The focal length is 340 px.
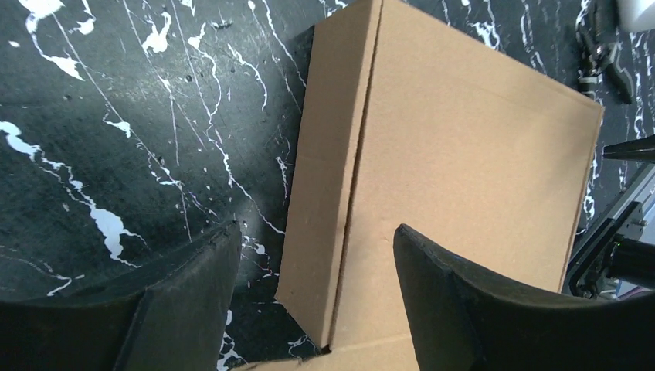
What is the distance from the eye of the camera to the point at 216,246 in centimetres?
11.2

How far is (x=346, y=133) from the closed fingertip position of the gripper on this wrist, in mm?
50

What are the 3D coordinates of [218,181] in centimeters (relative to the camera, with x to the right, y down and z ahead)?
(-6.0, -0.4, 19.5)

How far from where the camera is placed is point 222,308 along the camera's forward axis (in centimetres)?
12.0

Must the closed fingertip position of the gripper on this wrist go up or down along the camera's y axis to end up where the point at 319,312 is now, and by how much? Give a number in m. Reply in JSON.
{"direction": "down", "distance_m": 0.047}

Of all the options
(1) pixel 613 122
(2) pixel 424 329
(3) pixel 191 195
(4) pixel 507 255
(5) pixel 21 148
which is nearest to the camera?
(2) pixel 424 329

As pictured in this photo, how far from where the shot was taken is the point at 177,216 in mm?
187

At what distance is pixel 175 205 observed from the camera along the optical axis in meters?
0.185

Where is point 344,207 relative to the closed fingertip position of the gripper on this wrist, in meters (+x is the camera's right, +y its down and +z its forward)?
(0.014, -0.008, 0.018)

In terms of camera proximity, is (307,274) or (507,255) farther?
(507,255)

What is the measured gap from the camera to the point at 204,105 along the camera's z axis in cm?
18.4

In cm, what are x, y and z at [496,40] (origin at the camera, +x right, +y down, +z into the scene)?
(15.7, -13.3, 29.6)

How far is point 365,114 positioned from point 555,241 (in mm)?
234

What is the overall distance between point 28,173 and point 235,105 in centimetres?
10.3

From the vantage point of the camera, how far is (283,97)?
0.677 feet

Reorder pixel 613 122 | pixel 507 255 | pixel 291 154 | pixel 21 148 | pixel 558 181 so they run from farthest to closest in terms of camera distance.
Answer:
pixel 613 122 → pixel 558 181 → pixel 507 255 → pixel 291 154 → pixel 21 148

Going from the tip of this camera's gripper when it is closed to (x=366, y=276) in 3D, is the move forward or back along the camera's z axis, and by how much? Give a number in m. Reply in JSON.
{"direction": "forward", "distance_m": 0.027}

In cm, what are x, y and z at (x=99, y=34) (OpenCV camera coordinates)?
(-10.5, -7.3, 15.6)

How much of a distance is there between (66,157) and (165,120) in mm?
48

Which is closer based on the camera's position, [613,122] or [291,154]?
[291,154]

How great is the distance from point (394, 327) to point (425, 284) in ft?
0.349

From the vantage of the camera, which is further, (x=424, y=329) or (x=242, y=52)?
(x=242, y=52)

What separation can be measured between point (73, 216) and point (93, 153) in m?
0.032

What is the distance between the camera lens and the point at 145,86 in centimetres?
16.9

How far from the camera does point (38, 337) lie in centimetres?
4.6

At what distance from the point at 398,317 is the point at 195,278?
13.8 centimetres

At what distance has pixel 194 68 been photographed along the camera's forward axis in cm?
17.8
